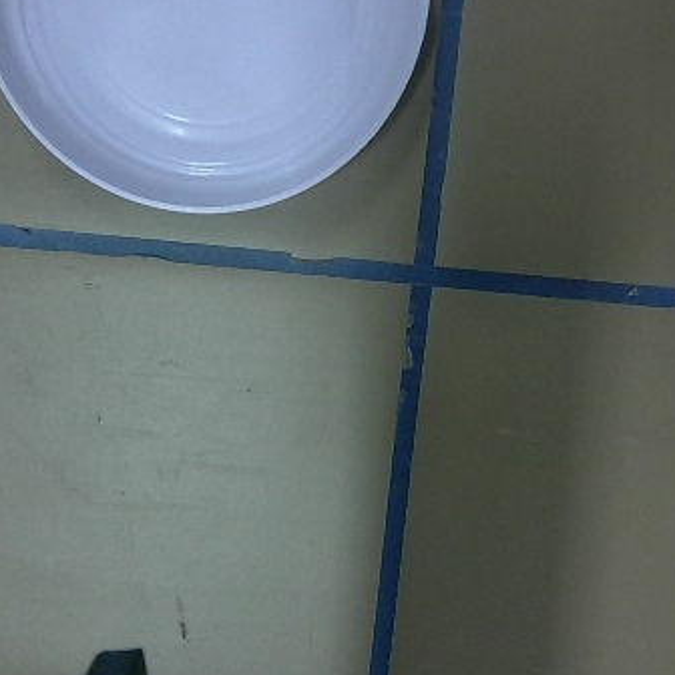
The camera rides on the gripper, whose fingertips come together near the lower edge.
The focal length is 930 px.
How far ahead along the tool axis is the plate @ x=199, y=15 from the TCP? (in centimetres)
28.8 cm

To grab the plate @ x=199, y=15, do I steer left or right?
left

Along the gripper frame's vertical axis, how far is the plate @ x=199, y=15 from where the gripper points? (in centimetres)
17.1 cm up

